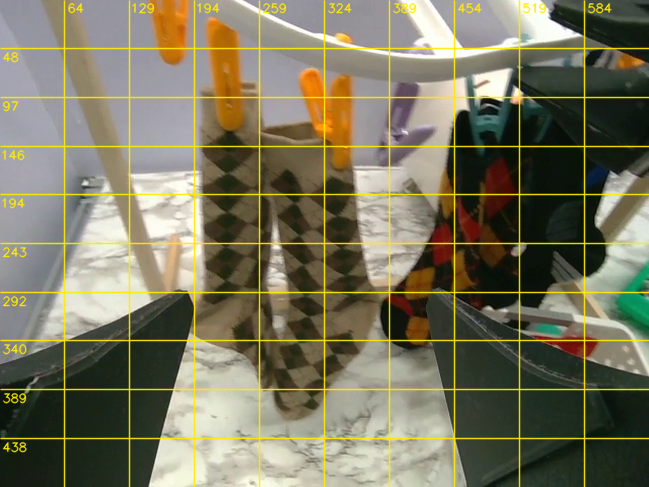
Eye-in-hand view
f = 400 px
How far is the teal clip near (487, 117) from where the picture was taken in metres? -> 0.279
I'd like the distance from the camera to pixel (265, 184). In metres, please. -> 0.280
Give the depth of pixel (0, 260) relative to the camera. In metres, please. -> 0.494
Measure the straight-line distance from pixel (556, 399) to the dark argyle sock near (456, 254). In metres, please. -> 0.291
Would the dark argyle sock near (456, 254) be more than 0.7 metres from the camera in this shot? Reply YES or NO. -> NO
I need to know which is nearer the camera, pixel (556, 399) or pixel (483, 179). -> pixel (556, 399)
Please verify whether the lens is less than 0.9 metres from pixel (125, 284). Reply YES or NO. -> YES
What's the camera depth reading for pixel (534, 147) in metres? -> 0.301
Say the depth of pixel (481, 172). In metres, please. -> 0.298
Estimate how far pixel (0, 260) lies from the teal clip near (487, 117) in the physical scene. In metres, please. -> 0.577
